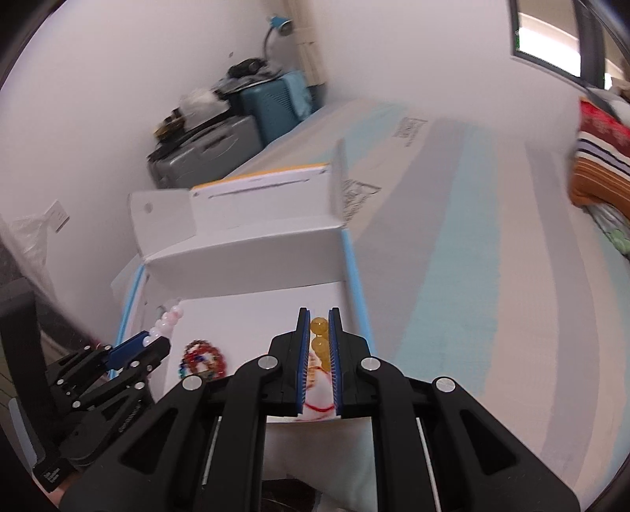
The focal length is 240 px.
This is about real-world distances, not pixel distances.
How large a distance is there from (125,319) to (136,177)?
0.776 metres

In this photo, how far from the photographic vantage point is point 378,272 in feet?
1.337

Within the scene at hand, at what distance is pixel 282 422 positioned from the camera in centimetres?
26.0

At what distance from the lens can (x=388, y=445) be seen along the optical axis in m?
0.041

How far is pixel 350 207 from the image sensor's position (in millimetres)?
547

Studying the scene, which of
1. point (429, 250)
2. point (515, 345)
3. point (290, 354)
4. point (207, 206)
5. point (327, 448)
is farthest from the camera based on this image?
point (207, 206)

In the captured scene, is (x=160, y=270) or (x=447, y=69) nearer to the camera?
(x=160, y=270)

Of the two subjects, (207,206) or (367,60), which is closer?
(207,206)

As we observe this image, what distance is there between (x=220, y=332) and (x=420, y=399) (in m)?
0.364

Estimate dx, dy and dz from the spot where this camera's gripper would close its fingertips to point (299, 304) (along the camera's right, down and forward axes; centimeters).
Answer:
(-3.5, 3.9, 25.1)

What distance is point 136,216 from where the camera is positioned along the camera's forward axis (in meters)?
0.316

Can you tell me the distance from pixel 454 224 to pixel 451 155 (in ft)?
1.249

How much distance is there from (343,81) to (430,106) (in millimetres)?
470

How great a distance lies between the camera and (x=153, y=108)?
2.180 ft

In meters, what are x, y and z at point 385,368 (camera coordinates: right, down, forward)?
(0.021, 0.037, 0.072)

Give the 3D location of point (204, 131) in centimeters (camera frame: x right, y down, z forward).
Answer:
(-45.4, -48.5, 77.0)

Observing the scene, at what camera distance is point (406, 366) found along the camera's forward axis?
0.959ft

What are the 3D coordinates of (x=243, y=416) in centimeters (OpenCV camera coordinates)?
(-2.0, 4.1, 5.0)

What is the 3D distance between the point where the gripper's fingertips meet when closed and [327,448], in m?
0.229

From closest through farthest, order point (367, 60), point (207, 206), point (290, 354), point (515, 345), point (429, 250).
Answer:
1. point (290, 354)
2. point (515, 345)
3. point (429, 250)
4. point (207, 206)
5. point (367, 60)

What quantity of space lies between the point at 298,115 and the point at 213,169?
0.524 m

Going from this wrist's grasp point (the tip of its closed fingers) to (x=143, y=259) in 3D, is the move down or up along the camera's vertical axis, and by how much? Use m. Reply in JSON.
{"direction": "up", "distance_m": 0.031}

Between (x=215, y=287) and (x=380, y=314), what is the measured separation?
0.275m

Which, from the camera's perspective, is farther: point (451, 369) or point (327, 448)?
point (451, 369)

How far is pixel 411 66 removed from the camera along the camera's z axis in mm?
807

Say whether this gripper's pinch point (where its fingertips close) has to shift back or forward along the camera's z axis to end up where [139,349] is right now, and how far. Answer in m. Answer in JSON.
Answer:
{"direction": "forward", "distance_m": 0.033}

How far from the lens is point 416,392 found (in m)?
0.067
